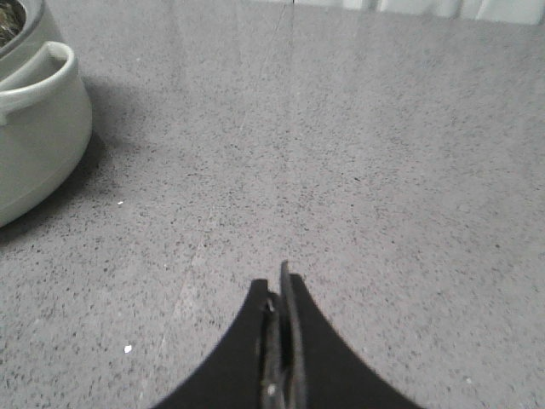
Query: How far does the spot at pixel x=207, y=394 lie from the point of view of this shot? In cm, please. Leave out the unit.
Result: 6.5
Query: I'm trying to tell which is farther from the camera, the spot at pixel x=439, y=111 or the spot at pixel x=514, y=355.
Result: spot at pixel x=439, y=111
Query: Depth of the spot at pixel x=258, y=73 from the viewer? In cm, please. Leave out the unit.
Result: 50.6
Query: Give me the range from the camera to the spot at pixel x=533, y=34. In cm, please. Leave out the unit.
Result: 58.5
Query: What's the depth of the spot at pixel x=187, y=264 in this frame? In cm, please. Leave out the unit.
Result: 32.2
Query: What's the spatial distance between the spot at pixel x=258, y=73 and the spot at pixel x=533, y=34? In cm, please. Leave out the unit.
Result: 39.4
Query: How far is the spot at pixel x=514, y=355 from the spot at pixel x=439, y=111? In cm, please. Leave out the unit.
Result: 27.0
